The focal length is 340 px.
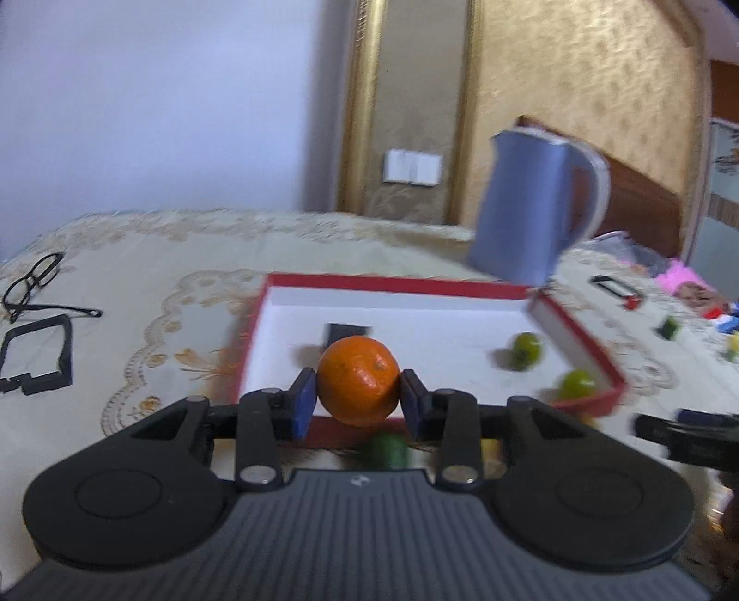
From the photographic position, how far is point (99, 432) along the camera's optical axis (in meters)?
0.167

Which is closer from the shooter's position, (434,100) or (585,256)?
(585,256)

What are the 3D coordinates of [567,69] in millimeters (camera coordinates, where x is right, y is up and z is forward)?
(841, 909, 994)

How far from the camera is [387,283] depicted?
0.355 metres

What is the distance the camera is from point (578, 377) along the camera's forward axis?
0.766ft

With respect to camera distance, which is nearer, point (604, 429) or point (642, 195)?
point (604, 429)

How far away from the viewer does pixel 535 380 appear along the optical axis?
276 mm

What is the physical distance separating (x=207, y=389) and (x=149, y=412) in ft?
0.157

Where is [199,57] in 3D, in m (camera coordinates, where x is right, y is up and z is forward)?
(-0.439, 0.642, 0.700)

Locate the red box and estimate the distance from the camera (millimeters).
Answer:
(578, 333), 308 millimeters

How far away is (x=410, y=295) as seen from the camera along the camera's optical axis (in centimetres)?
36.1

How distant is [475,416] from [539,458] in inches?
1.02

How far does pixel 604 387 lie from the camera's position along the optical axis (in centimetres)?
25.2

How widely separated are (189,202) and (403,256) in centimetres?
67.5

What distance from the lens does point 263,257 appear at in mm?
457

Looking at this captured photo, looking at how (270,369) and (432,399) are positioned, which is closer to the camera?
(432,399)

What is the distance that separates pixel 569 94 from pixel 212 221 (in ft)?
4.573

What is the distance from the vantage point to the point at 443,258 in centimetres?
54.3
